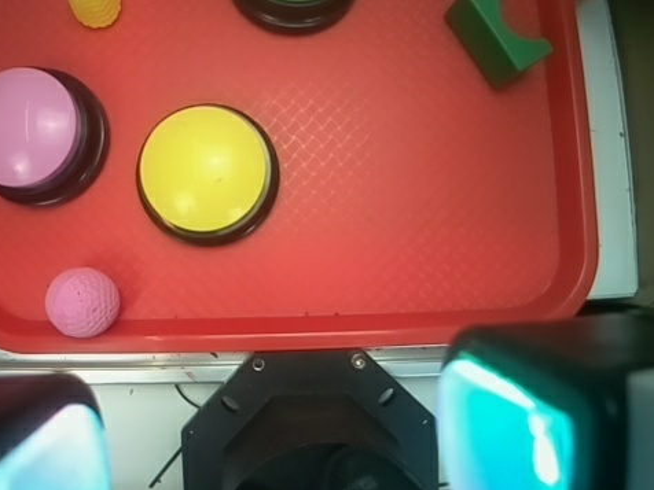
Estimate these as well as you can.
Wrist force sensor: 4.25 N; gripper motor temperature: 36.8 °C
What distance separates the tray at column 436, row 243 from the camera (centimetres)?

29.3 cm

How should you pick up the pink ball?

Close the fingers gently on opposite sides of it so that it doesn't roll away.

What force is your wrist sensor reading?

My wrist force sensor reads 4.25 N.

Find the real distance, not the image one, between the tray at column 436, row 243 and the spot at pixel column 166, row 26. Answer in centimetres.

22.1 cm

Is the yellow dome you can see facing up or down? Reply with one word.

Up

What depth would a depth sensor at the camera report for the spot at pixel column 389, row 206 (centimetres)?

29.0 cm

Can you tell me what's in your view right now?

I see a red tray holding round push buttons with coloured domes, a pink dimpled ball, a green block with a curved cutout, and part of a small yellow textured object, with my gripper at the bottom edge.

